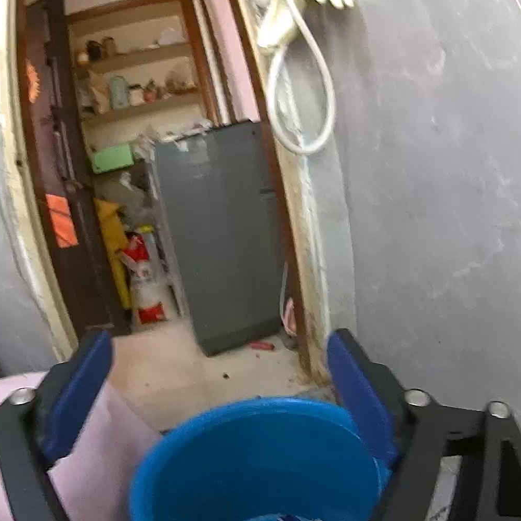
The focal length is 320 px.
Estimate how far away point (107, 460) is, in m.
0.266
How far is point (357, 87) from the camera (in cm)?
60.1
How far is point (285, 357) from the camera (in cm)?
113.0
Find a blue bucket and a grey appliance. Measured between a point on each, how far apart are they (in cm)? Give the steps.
Blue bucket: at (260, 439), depth ≈ 36.9 cm
Grey appliance: at (224, 231), depth ≈ 116.8 cm
Offset in the image plane ≈ 31.1 cm
Depth offset = 116.8 - 36.9 = 79.9 cm
Straight-line distance = √(offset in the image plane² + depth offset²) = √(31.1² + 79.9²) = 85.7 cm
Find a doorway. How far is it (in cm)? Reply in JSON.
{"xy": [135, 158], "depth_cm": 179.7}
